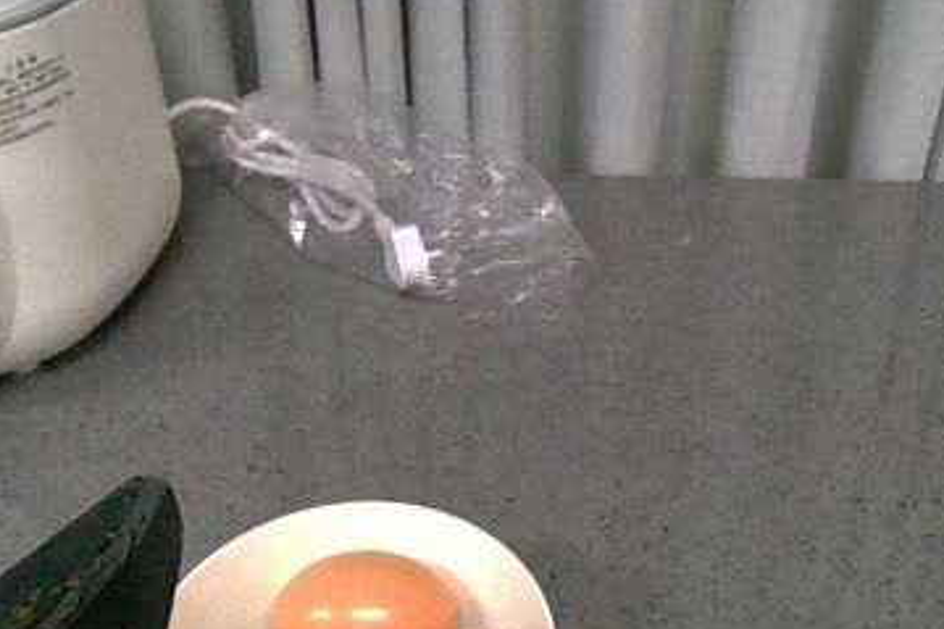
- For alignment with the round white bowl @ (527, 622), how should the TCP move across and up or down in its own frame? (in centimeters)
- Left 0.1 centimeters / down 17.9 centimeters.
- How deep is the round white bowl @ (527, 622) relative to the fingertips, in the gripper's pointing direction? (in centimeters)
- About 14.6 centimeters.
